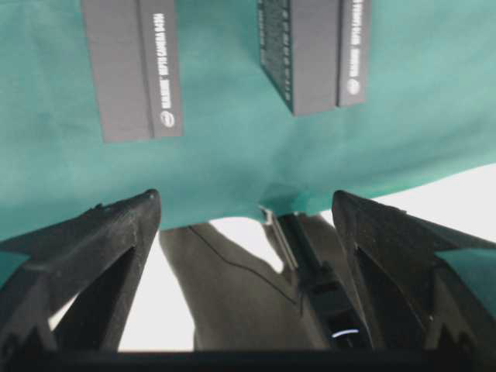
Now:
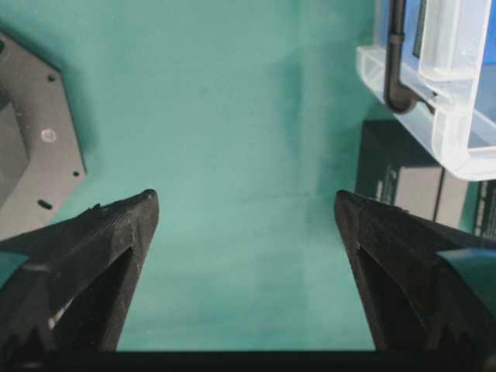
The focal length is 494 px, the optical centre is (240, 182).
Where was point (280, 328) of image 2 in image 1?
[45, 194]
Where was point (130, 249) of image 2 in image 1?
on the gripper
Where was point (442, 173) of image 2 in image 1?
out of view
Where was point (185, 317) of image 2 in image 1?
out of view
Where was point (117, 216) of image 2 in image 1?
on the gripper
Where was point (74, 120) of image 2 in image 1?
out of view
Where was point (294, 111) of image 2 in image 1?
out of view
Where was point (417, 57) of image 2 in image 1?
out of view
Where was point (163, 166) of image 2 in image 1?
out of view
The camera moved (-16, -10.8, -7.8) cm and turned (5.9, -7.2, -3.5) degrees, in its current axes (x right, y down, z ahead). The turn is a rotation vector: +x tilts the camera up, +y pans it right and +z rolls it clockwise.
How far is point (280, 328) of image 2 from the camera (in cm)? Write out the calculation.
Match in image 1: (45, 194)
Lens distortion: small
Without the rotation = (45, 194) rotated by (-5.9, 7.2, 3.5) degrees = (111, 234)
Disparity in x = 111 - 280 = -169 px
Pixels from centre = 111 - 240 = -129 px
Depth = (focal length * move right - pixels from centre * move ahead) / disparity = (494 * (-16) - (-129) * (-7.8)) / (-169) = (-7904 - 1006.2) / (-169) = -8910.2 / (-169) = 52.7 cm
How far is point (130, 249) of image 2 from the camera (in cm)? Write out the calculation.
Match in image 1: it moves with the camera, so can't triangulate
Estimated depth: about 14.4 cm
